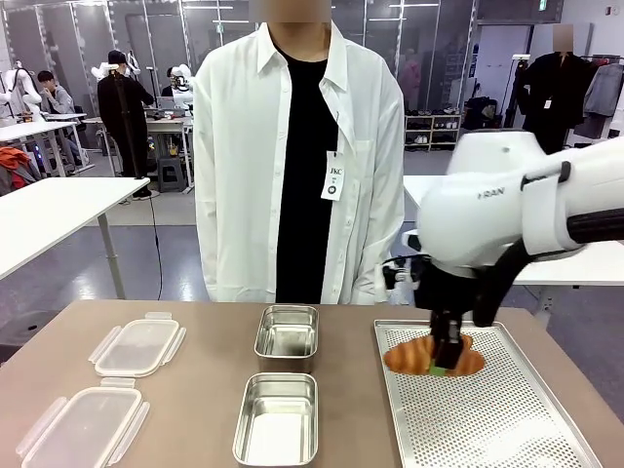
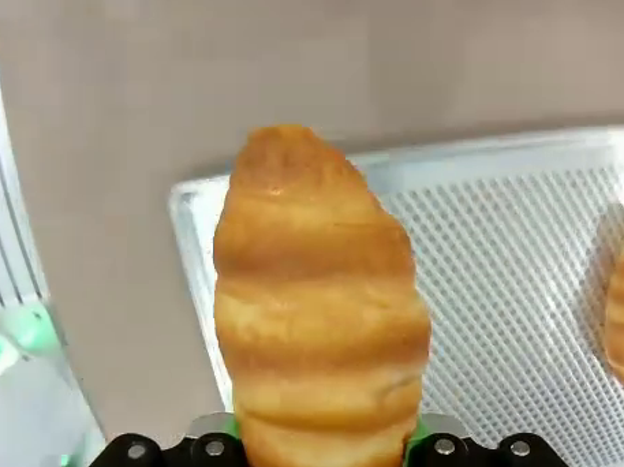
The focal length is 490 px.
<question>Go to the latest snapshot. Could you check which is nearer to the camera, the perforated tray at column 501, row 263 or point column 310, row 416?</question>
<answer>point column 310, row 416</answer>
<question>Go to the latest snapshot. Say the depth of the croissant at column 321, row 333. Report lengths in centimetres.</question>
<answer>9.7 cm</answer>
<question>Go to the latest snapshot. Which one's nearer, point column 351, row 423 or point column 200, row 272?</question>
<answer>point column 351, row 423</answer>
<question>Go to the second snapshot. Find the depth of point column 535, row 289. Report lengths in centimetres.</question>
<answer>29.5 cm</answer>
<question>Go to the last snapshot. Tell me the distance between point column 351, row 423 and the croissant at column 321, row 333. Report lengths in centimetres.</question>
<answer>2.1 cm</answer>
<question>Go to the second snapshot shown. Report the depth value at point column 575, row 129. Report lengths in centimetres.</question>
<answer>26.4 cm</answer>
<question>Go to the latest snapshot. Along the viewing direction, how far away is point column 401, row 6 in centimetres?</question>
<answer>25.0 cm</answer>
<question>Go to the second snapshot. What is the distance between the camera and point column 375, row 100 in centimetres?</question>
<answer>26.7 cm</answer>
